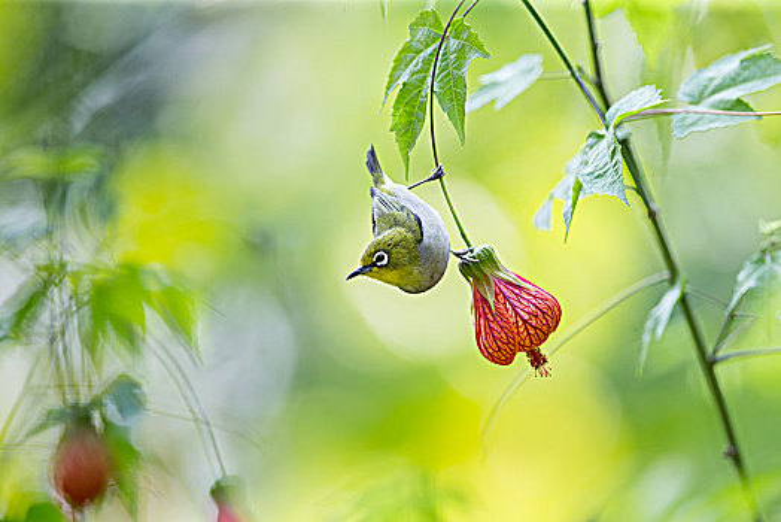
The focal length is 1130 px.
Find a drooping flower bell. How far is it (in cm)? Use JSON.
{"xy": [508, 310], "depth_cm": 37.8}
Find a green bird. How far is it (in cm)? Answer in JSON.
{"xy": [403, 234], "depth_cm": 34.9}
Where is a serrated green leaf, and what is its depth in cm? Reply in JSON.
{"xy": [421, 76], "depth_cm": 36.3}
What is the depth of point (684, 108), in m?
0.421
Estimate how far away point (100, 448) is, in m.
0.522
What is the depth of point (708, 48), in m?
0.528
